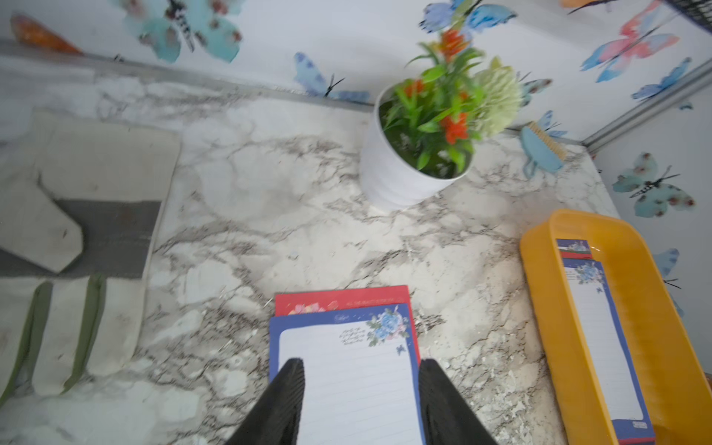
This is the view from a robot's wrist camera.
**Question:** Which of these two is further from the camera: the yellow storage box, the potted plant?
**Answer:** yellow storage box

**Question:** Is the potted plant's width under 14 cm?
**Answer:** No.

